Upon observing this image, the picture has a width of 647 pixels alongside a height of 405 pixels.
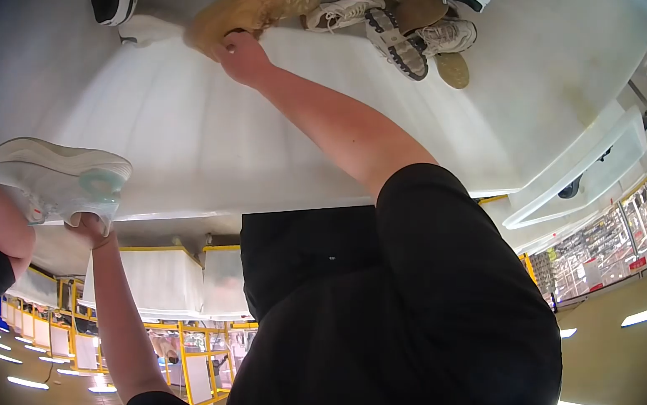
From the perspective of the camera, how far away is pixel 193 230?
233.3 cm

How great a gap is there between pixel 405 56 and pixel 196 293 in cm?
275.3

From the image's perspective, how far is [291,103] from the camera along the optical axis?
344 millimetres

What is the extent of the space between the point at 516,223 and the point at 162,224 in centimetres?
286.0

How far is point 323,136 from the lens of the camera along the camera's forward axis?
336 millimetres

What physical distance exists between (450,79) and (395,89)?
0.279 meters

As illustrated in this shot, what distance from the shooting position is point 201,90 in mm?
447

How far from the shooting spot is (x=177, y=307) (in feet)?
6.157

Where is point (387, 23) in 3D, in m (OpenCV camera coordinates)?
(0.181, -0.515, 0.584)

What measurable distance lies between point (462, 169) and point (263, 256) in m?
0.494

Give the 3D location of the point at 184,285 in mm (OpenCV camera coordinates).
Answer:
(-1301, 775, 2036)

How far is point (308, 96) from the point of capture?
33.2 centimetres

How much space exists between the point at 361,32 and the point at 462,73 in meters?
0.369

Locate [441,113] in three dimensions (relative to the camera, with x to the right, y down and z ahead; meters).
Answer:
(0.314, -0.236, 0.601)

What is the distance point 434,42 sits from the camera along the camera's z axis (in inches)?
23.87

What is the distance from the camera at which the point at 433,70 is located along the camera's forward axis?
72.1cm

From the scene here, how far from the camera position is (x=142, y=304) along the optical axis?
1.948 meters
